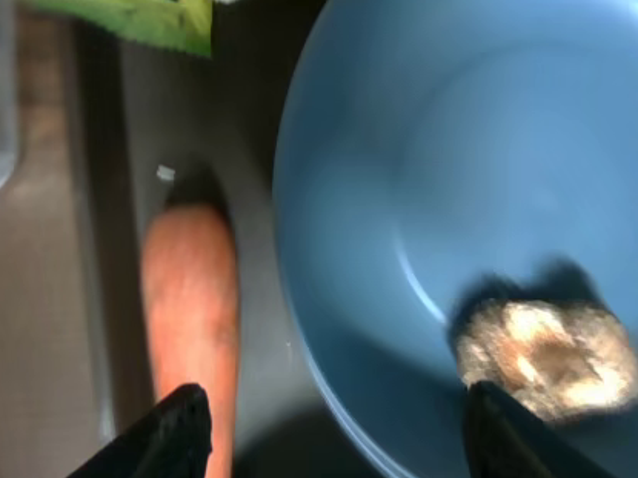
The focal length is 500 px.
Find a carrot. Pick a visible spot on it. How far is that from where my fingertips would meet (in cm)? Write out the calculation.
Where the fingertips would meet: at (332, 407), depth ~ 9.5 cm
Carrot: at (188, 251), depth ~ 14.5 cm
Forward = object depth - fingertip depth = 14.5 - 9.5 = 5.0 cm
Right of the fingertips ~ -4.2 cm
Down from the fingertips ~ -2.8 cm
Straight-line distance = sqrt(forward**2 + right**2 + down**2) = sqrt(5.0**2 + (-4.2)**2 + (-2.8)**2) = 7.1 cm
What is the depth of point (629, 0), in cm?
17.5
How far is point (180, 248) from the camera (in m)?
0.14
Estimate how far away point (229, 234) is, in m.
0.16
